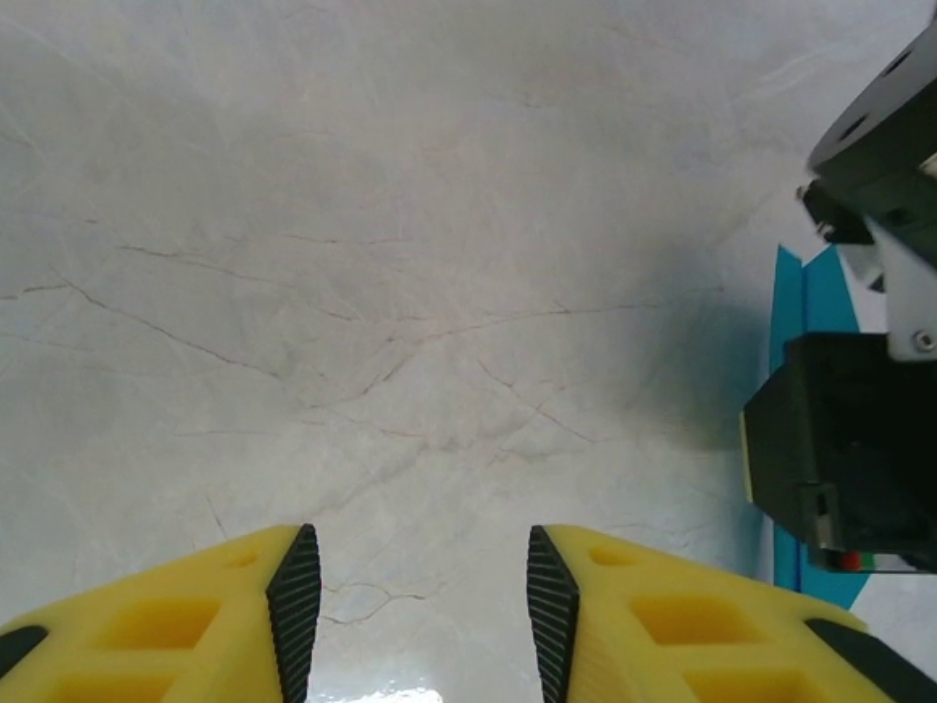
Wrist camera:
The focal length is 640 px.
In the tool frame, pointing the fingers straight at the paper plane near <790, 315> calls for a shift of 143 mm right and 33 mm down.
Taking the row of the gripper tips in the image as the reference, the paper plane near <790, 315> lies above it.
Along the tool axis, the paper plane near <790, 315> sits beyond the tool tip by 149 mm.
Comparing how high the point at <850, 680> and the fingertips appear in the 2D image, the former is lower.
